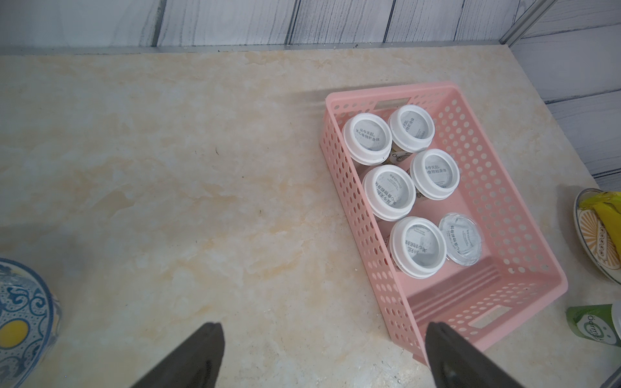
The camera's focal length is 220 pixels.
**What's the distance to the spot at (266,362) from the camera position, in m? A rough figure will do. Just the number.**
0.25

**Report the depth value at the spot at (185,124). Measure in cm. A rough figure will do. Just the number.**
32

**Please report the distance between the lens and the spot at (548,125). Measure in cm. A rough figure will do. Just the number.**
55

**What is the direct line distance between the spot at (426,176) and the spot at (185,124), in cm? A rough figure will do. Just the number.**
35

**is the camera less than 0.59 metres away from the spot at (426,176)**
Yes

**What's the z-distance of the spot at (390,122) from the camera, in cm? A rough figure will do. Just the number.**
32

